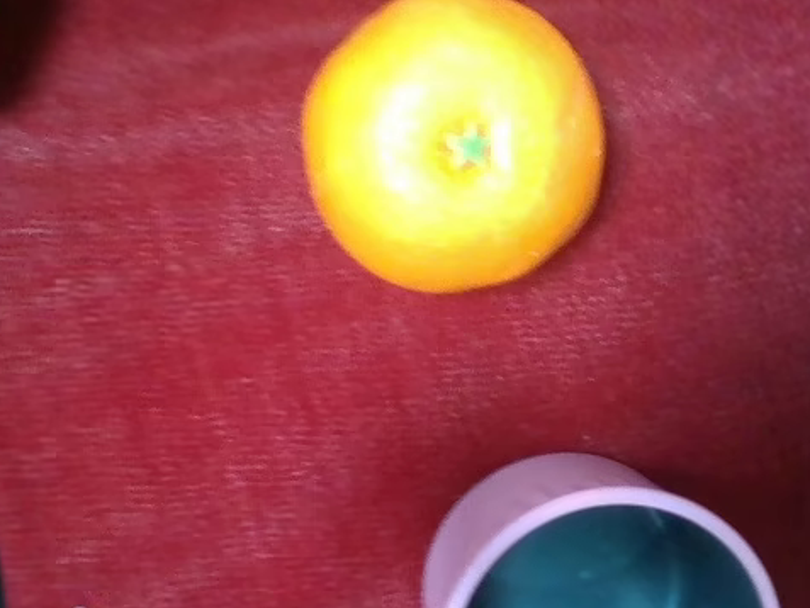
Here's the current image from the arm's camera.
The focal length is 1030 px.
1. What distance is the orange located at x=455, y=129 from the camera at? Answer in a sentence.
The estimated depth of the orange located at x=455, y=129 from the camera is 23.5 cm.
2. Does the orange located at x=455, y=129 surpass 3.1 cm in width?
Yes
